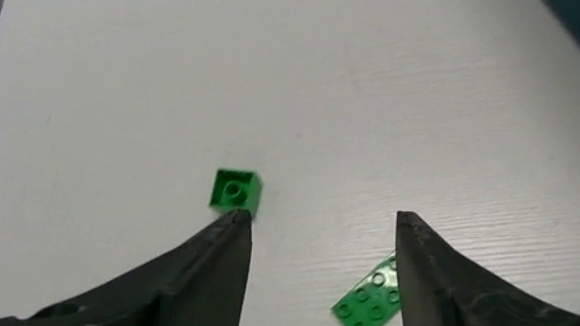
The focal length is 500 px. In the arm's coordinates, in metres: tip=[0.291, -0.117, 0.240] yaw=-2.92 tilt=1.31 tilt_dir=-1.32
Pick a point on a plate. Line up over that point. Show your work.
Plate: pixel (372, 303)
Spot straight below the gripper: (366, 319)
Offset right in the image ≈ 0.004 m
Offset up in the image ≈ 0.011 m
Image right, in the arm's axes = (cos(yaw), sin(yaw)) = (cos(-2.92), sin(-2.92)) = (-0.976, -0.220)
Image up, in the arm's axes = (-sin(yaw), cos(yaw)) = (0.220, -0.976)
Move = offset right * image right + offset up * image up = 0.004 * (-0.976, -0.220) + 0.011 * (0.220, -0.976) = (-0.001, -0.012) m
Goal = tip + move = (0.291, -0.117) + (-0.001, -0.012) = (0.290, -0.129) m
Length of the move = sqrt((-0.001)^2 + (-0.012)^2) = 0.012 m
Lined up before the move (within 0.02 m)? 0.012 < 0.02, so yes
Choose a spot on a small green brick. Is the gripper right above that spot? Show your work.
Small green brick: pixel (235, 189)
Spot straight below the gripper: (366, 319)
Offset right in the image ≈ -0.102 m
Offset up in the image ≈ 0.099 m
Image right, in the arm's axes = (cos(yaw), sin(yaw)) = (cos(-2.92), sin(-2.92)) = (-0.976, -0.220)
Image up, in the arm's axes = (-sin(yaw), cos(yaw)) = (0.220, -0.976)
Move = offset right * image right + offset up * image up = -0.102 * (-0.976, -0.220) + 0.099 * (0.220, -0.976) = (0.121, -0.074) m
Goal = tip + move = (0.291, -0.117) + (0.121, -0.074) = (0.412, -0.191) m
Length of the move = sqrt(0.121^2 + (-0.074)^2) = 0.142 m
Lined up (within 0.02 m)? 0.142 >= 0.02, so no
